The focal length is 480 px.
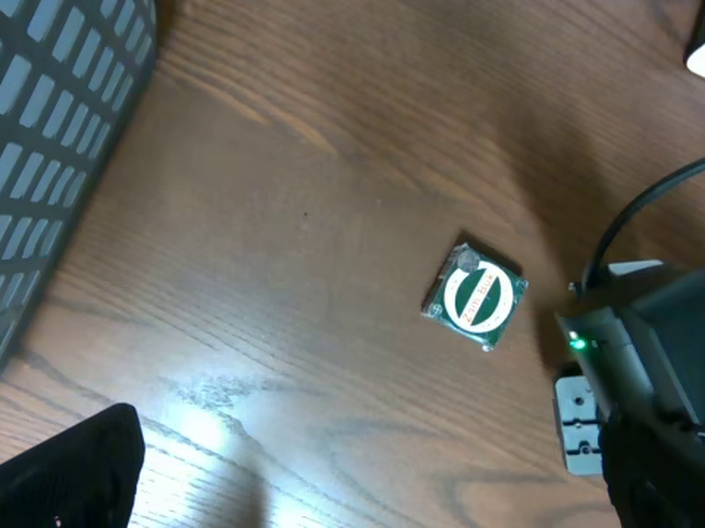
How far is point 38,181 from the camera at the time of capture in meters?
0.275

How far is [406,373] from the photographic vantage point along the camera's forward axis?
39.3 centimetres

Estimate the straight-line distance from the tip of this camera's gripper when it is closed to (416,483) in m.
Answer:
0.336

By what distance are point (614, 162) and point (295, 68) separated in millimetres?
286

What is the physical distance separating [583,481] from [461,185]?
10.95 inches

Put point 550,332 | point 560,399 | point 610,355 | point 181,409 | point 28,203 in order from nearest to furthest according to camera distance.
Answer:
1. point 610,355
2. point 28,203
3. point 560,399
4. point 181,409
5. point 550,332

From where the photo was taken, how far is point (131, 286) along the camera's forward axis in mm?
376

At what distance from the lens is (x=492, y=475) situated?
398mm

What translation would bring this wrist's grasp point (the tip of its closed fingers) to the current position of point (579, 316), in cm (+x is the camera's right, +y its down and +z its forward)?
(10.2, -1.0, 11.9)

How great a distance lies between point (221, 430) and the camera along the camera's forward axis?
380mm

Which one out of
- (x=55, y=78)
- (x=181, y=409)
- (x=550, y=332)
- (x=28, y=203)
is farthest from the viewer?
(x=550, y=332)

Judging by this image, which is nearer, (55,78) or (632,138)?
(55,78)

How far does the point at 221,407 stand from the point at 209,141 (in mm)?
211

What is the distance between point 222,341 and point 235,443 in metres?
0.083

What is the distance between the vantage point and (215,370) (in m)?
0.381

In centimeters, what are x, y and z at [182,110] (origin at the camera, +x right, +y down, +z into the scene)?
(-13.4, -12.1, 38.1)

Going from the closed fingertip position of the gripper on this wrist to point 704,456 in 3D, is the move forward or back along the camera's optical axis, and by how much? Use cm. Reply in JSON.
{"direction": "back", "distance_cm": 2.4}

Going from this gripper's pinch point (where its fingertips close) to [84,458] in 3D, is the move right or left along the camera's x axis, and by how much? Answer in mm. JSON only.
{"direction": "left", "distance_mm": 48}

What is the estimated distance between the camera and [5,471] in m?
0.070

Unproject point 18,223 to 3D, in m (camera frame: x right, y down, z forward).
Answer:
(-0.188, -0.023, 0.273)

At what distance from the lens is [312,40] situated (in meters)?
0.390

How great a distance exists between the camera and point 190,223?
380 mm

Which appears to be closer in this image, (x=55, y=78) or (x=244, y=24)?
(x=55, y=78)

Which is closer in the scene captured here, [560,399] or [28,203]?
[28,203]

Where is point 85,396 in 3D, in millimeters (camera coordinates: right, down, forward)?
(-206, 103, 373)

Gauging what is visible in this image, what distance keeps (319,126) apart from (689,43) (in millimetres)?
345

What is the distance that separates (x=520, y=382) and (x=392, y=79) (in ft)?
0.908
